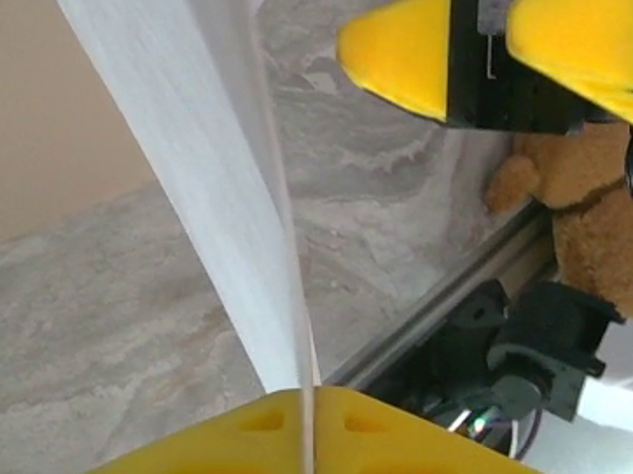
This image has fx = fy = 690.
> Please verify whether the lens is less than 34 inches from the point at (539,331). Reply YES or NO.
YES
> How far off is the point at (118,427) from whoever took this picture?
approx. 16.9 inches
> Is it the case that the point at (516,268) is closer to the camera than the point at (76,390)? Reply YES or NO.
NO
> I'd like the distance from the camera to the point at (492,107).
approx. 11.8 inches
